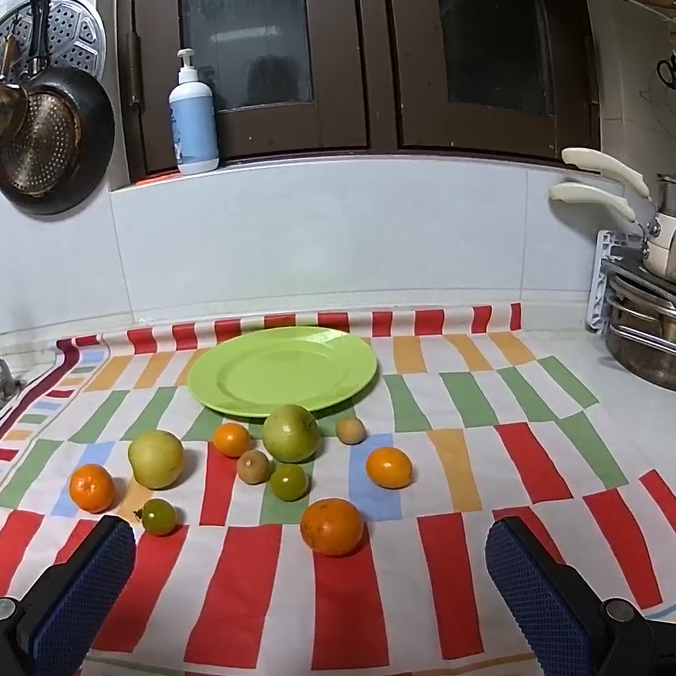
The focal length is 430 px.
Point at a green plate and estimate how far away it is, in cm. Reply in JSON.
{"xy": [310, 367], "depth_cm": 51.1}
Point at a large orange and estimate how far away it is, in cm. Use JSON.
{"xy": [330, 522], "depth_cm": 26.5}
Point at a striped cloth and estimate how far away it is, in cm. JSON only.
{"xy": [249, 663], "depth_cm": 20.7}
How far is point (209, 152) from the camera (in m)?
0.498
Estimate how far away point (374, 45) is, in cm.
45.4
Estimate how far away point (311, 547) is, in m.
0.269
